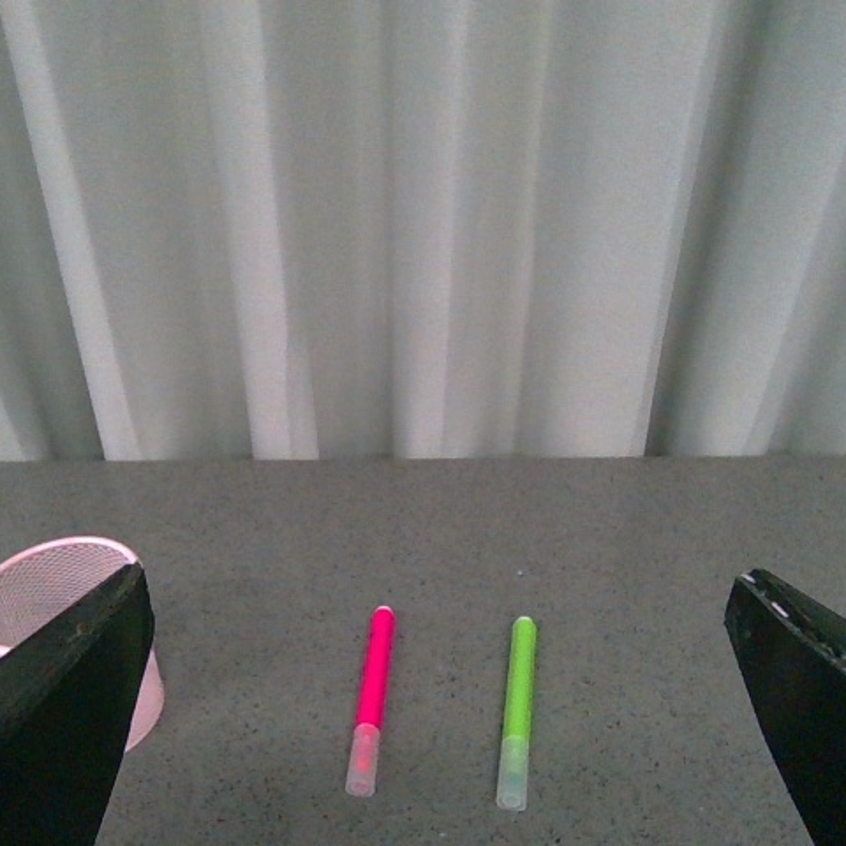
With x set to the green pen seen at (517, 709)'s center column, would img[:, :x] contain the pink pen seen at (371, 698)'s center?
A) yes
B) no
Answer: A)
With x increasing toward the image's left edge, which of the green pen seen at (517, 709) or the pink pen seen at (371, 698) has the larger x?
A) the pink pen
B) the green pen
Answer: A)
